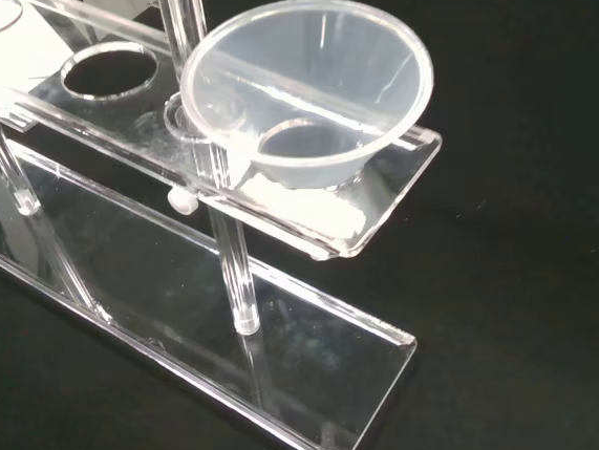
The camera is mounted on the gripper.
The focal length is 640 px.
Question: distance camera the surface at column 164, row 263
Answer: Around 45.5 cm

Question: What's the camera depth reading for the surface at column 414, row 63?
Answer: Around 23.0 cm

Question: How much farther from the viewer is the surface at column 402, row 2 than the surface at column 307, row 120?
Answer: Around 41.9 cm

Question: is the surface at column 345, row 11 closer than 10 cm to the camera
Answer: No

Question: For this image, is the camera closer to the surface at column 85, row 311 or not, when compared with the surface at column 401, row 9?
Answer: Yes

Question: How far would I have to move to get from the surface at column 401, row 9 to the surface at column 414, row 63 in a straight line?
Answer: Around 47.9 cm

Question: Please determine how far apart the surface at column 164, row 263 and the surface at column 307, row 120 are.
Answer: Around 22.5 cm

